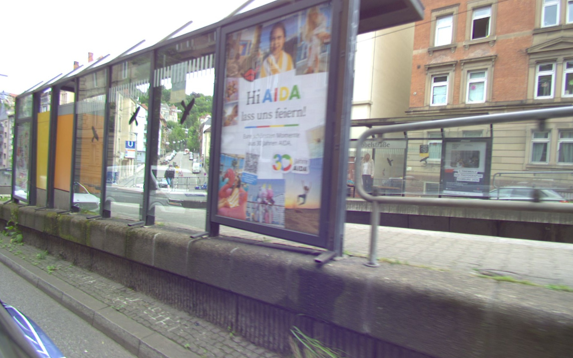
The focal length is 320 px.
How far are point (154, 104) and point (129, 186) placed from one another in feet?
4.85

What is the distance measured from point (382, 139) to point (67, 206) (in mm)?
5716

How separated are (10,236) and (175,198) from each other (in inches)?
403

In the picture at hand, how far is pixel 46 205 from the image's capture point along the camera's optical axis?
6022mm

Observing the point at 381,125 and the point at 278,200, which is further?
the point at 278,200

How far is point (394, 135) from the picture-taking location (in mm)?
2015

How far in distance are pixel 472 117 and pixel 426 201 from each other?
0.52 metres

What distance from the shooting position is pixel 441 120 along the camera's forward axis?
6.03ft

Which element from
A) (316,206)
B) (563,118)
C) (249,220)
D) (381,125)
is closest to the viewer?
(563,118)

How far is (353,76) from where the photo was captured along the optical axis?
7.17 feet

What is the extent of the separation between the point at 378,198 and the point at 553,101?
99 cm

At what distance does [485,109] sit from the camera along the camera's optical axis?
5.57 feet

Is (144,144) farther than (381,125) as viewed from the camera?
Yes

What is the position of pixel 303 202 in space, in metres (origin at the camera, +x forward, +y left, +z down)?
(11.75, -0.65, 0.85)

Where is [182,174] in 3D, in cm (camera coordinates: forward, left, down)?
(3877, 1277, -52)

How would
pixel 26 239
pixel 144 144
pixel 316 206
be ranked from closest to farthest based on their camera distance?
pixel 144 144 → pixel 26 239 → pixel 316 206

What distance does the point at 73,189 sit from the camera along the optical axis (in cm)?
527

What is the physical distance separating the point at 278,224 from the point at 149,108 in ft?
33.3

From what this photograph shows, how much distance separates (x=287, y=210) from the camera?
13151 millimetres

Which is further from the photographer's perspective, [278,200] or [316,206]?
[278,200]

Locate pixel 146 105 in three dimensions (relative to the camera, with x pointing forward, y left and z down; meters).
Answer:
(3.63, 1.62, -0.82)

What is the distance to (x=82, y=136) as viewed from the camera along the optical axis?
5.39 m

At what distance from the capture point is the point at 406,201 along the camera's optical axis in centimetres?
198
